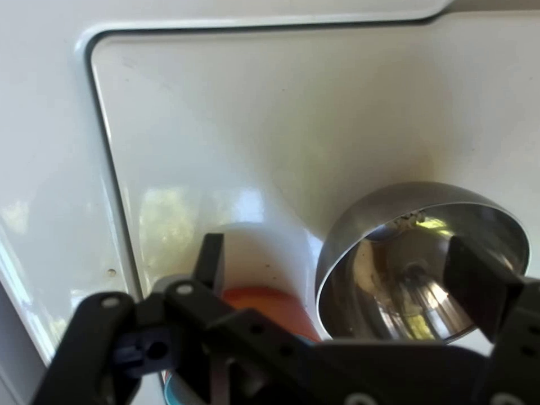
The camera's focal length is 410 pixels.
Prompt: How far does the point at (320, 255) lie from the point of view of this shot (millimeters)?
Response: Maybe 273 millimeters.

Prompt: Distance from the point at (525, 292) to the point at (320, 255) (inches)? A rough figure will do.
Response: Estimated: 6 inches.

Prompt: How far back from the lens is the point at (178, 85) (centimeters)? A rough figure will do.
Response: The camera is 21 centimeters from the point at (178, 85).

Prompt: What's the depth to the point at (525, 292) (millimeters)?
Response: 118 millimeters or so.

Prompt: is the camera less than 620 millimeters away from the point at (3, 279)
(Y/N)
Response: Y.

